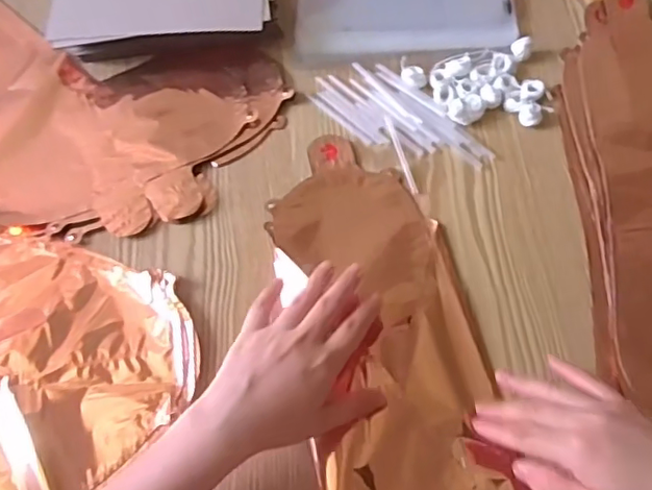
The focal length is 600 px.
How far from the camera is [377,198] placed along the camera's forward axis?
0.514m

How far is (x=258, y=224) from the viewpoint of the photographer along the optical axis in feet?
1.679

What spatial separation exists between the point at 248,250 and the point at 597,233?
28.7cm

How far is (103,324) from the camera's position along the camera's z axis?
472mm

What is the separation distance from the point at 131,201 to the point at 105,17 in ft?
0.598

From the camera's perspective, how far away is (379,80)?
0.564 metres

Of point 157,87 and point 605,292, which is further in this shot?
point 157,87

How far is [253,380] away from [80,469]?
0.150 metres

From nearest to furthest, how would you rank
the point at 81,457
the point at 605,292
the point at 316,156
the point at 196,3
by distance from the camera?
the point at 81,457 → the point at 605,292 → the point at 316,156 → the point at 196,3

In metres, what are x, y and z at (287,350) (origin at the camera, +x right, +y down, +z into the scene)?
(-0.025, 0.072, 0.399)

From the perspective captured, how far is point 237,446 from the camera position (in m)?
0.360

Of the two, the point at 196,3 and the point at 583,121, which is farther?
the point at 196,3

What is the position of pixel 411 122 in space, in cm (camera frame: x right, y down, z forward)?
(7.6, -10.6, 53.9)

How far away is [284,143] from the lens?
543mm

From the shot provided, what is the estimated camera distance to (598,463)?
339mm

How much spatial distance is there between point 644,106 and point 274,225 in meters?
0.338

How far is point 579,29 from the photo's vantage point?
1.889 ft

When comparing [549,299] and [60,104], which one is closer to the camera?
[549,299]

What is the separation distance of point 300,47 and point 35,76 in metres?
0.252

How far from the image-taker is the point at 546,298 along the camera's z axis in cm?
47.2

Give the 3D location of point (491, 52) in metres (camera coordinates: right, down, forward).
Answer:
(0.152, -0.174, 0.564)

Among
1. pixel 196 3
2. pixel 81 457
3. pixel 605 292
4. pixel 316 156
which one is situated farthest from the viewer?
pixel 196 3

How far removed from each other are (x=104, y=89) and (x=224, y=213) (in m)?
0.180
